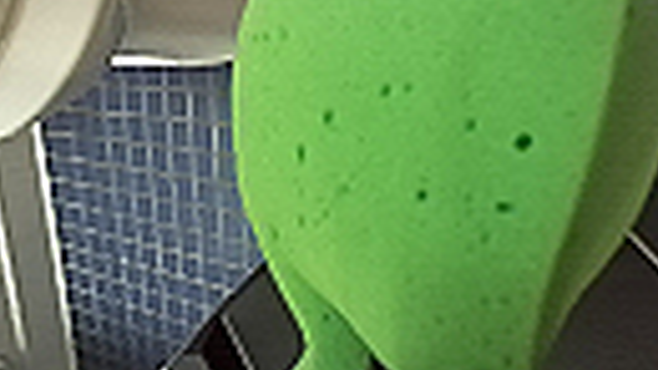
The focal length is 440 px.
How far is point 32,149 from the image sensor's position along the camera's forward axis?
3.252 ft

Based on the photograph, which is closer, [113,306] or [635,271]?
[635,271]

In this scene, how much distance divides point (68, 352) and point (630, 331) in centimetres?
125.5

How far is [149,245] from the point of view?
92.3 cm

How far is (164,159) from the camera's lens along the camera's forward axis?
841 millimetres

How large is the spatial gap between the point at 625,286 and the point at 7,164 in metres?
1.10

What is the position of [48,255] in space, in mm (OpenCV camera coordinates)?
(-656, 165, 1054)

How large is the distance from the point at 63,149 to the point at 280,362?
0.74m

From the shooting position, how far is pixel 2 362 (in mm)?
1001

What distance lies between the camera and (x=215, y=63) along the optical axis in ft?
2.35

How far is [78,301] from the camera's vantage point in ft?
3.54

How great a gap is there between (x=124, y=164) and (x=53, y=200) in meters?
0.26

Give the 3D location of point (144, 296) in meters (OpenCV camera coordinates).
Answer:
(-0.398, 0.240, 0.973)

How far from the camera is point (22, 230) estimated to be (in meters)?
1.00

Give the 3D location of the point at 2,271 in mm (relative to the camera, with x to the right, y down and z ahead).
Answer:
(-711, 187, 985)

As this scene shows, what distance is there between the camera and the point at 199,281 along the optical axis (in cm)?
88.6

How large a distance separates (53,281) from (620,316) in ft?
3.83

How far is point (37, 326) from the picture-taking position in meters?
1.06

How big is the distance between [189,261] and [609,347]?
753 millimetres

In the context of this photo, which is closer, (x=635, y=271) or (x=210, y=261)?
(x=635, y=271)
